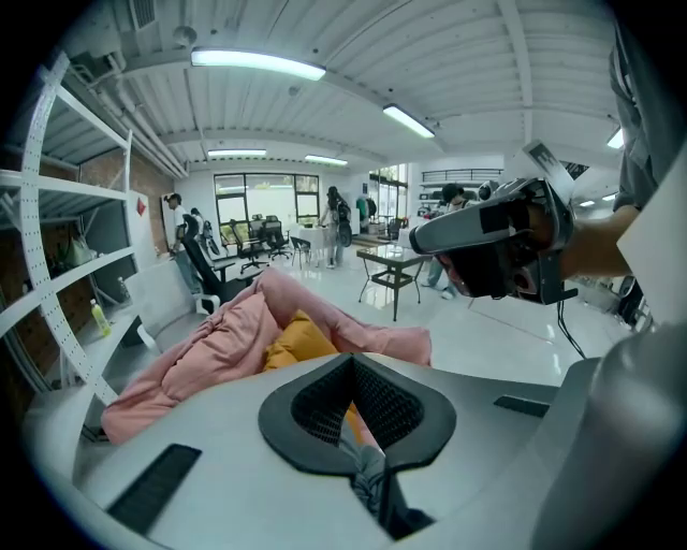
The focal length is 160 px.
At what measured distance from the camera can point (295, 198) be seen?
513.9 cm

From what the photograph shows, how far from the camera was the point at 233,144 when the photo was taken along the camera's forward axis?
2.456 m

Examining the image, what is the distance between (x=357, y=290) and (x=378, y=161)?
4.128 metres

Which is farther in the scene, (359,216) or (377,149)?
(359,216)

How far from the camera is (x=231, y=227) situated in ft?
9.392

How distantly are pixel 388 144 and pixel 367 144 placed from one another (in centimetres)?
51.2

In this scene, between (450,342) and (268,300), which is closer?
(268,300)

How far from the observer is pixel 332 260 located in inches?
131.27

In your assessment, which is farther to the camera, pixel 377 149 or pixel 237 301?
pixel 377 149

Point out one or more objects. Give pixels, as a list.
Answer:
- cloth (370, 480)

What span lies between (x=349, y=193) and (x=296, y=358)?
6320 mm

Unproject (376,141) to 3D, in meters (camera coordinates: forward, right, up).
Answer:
(3.222, 0.714, 3.184)

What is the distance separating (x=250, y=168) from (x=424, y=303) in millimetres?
5752

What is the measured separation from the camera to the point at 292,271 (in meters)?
3.223

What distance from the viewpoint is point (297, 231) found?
3529 millimetres

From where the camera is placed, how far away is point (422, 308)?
1.903m

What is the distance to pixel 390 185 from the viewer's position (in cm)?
529.5

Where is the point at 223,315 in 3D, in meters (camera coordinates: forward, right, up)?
(0.368, -0.329, -0.111)
